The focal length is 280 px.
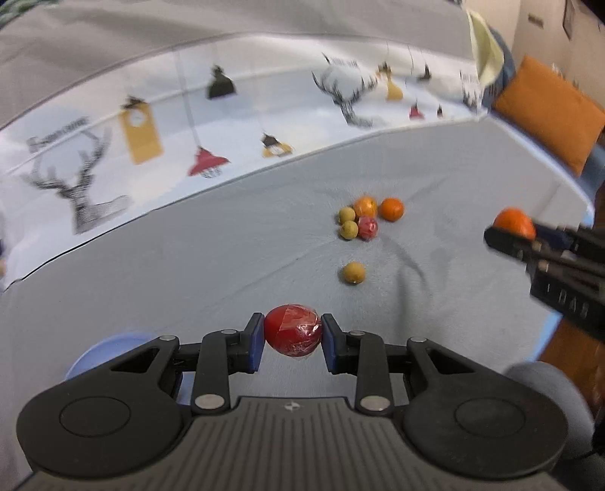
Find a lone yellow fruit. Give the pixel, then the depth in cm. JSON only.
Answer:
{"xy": [354, 273], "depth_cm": 33.7}

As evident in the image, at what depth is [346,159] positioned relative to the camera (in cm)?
52.0

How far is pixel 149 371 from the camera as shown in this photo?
69 mm

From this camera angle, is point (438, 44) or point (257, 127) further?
point (438, 44)

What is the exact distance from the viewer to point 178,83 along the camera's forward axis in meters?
0.414

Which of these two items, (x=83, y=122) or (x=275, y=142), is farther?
(x=275, y=142)

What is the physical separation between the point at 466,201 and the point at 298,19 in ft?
1.656

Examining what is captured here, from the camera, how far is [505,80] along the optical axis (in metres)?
0.909

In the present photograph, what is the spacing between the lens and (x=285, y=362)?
27.6 centimetres

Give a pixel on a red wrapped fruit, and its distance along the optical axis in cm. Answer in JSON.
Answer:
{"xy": [293, 335], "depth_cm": 12.9}

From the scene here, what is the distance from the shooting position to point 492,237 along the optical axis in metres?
0.169

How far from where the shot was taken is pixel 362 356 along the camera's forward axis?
0.279 feet

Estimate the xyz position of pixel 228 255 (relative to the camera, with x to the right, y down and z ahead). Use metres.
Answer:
(-0.086, 0.003, 0.366)

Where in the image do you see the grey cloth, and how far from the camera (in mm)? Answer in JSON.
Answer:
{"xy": [189, 272], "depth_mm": 345}

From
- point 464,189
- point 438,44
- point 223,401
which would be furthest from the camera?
point 438,44

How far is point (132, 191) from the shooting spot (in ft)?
1.445

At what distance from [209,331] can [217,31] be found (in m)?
0.504

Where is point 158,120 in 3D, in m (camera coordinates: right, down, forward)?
(-0.251, -0.245, 0.436)

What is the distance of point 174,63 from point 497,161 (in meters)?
0.792

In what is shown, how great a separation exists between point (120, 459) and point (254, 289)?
0.981 feet
